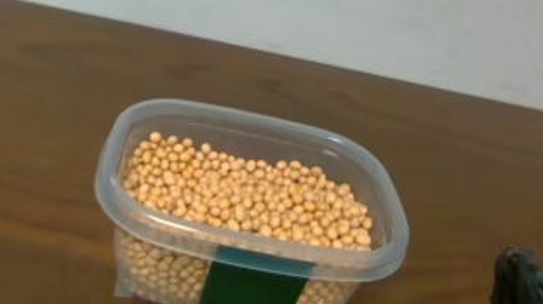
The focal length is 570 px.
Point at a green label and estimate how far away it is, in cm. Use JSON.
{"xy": [249, 297], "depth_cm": 27.8}
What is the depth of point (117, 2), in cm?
60.4
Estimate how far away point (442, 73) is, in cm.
64.4
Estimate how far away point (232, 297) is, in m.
0.28
